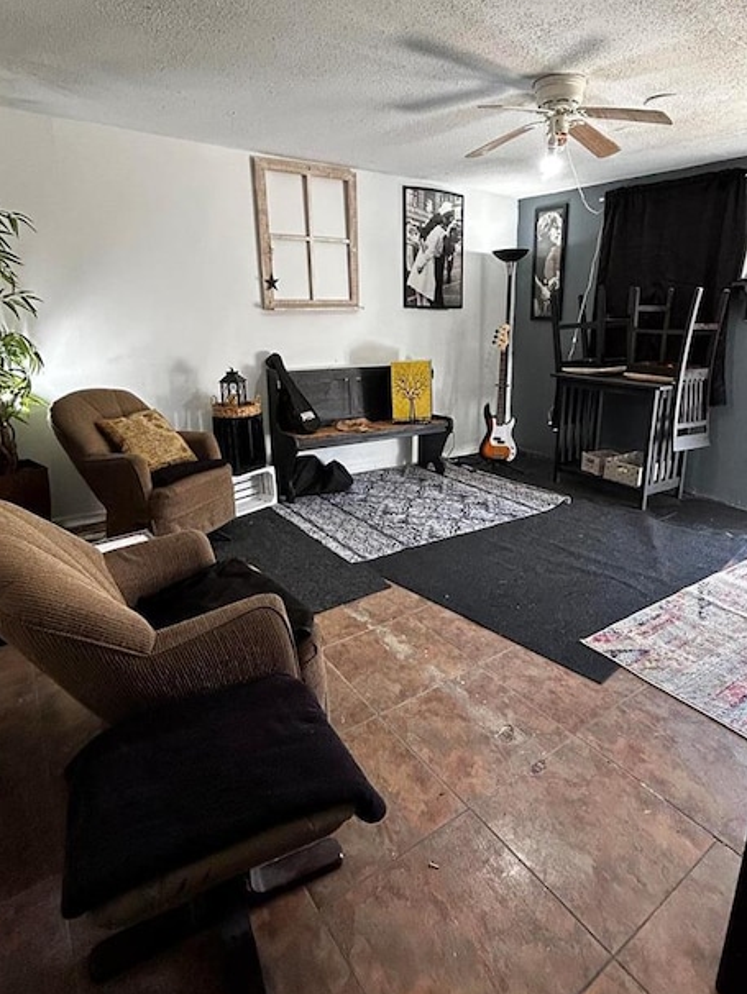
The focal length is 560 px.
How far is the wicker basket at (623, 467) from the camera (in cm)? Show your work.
Edges: (603, 470), (643, 470)
Actual size ≈ 28.4 cm
Size in the image = 643 - 603 = 40 px
Distance from the camera = focal length × actual size / size in the image = 560 × 28.4 / 40 = 397.6 cm
